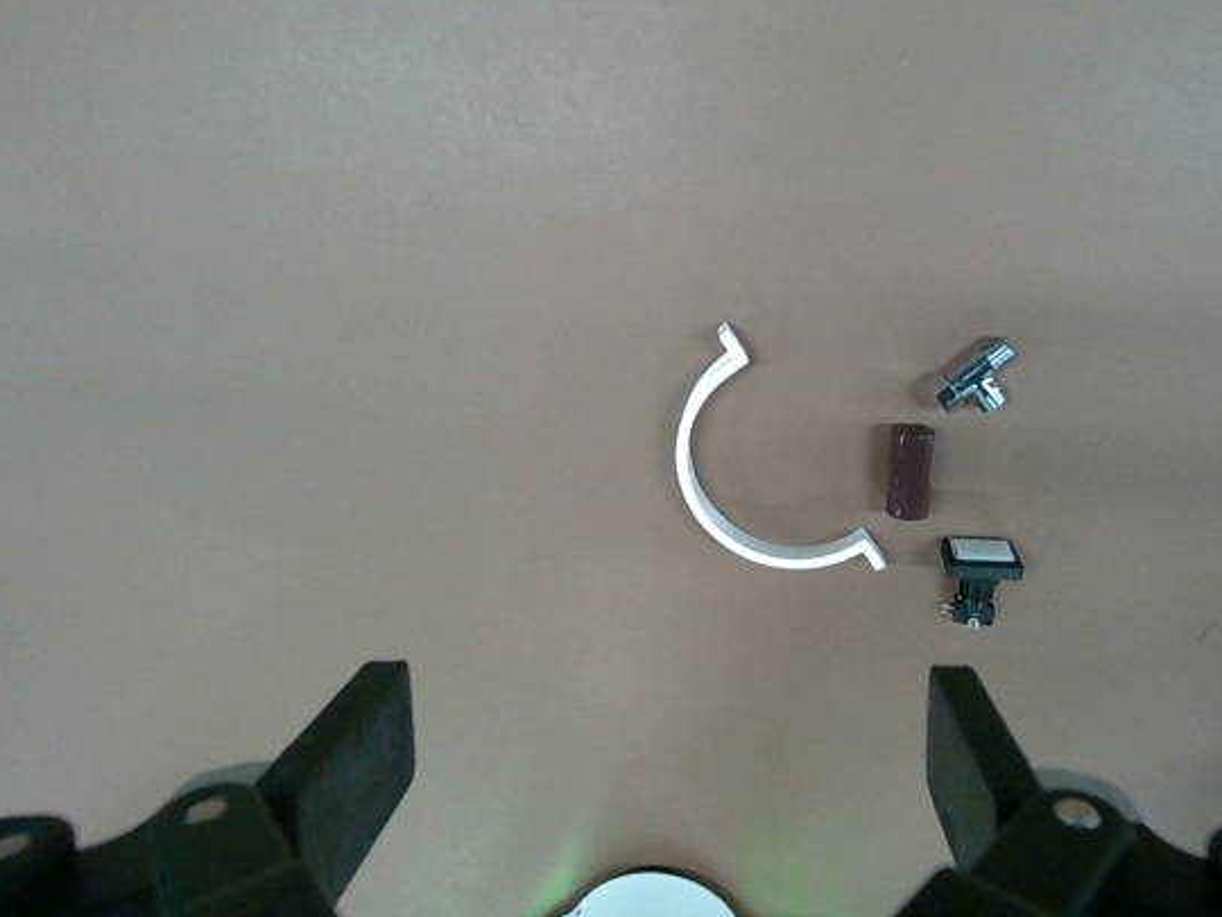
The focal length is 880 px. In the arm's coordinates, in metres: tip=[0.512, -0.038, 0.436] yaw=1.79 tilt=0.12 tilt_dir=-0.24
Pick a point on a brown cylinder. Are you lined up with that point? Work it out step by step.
Brown cylinder: pixel (910, 440)
Going straight down, the gripper lands at: (741, 354)
Error right in the image: about 0.110 m
Error up in the image: about -0.058 m
Image right, in the arm's axes = (cos(yaw), sin(yaw)) = (cos(1.79), sin(1.79)) = (-0.217, 0.976)
Image up, in the arm's axes = (-sin(yaw), cos(yaw)) = (-0.976, -0.217)
Move = error right * image right + error up * image up = 0.110 * (-0.217, 0.976) + (-0.058) * (-0.976, -0.217) = (0.033, 0.120) m
Target = tip + move = (0.512, -0.038) + (0.033, 0.120) = (0.545, 0.082) m
Distance to move = sqrt(0.033^2 + 0.120^2) = 0.124 m
Lined up (within 0.02 m)? 0.124 >= 0.02, so no
